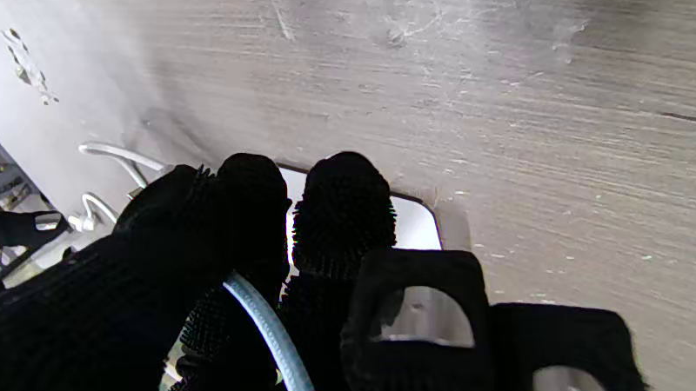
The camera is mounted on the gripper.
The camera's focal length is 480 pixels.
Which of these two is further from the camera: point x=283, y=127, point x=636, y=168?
point x=283, y=127

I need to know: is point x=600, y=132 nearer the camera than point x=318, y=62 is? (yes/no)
yes

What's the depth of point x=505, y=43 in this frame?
approximately 140 mm

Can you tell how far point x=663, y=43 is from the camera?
approximately 118 mm

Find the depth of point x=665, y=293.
approximately 167 mm

